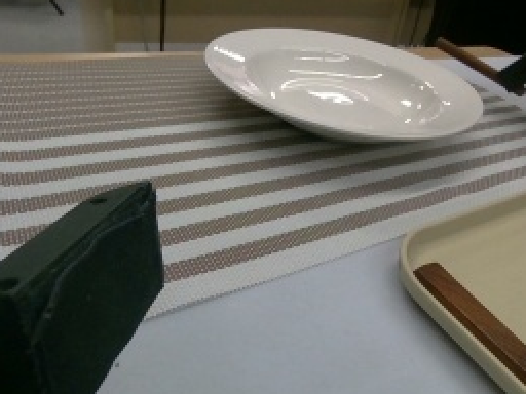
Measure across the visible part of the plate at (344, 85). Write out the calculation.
Physical size ≈ 19.9 cm
Edges: (205, 59), (481, 114)
Size in the image = √((481 − 205)² + (114 − 59)²) = 281 px
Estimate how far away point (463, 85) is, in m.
0.372
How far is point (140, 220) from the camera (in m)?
0.083
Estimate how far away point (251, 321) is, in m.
0.177
